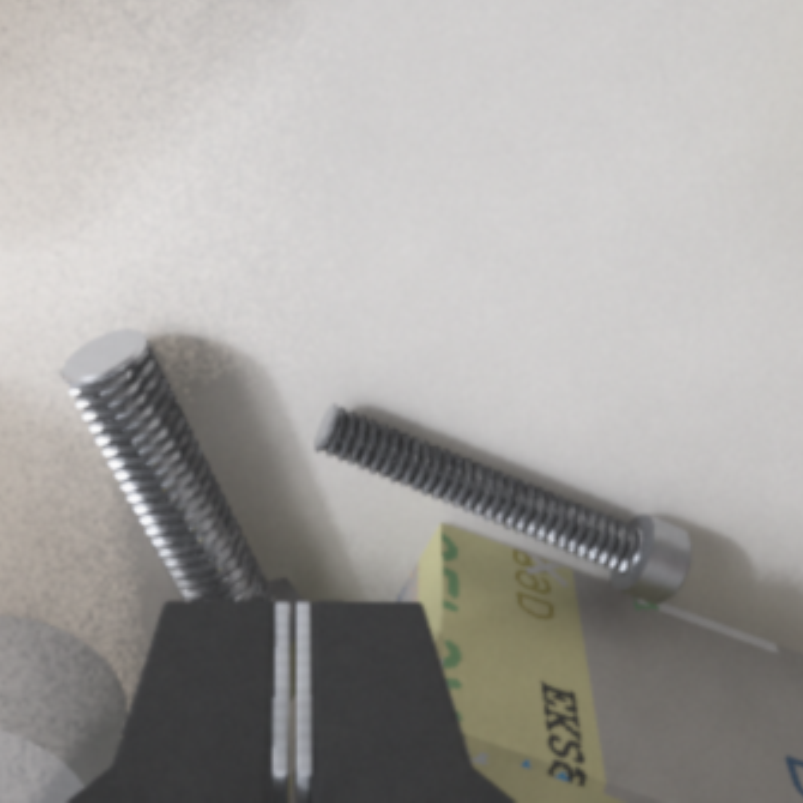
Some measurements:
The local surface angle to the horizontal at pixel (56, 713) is 90 deg.
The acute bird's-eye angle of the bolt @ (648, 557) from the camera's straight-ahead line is 66 deg.
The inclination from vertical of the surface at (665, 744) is 0 deg.
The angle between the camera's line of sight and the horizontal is 57 deg.
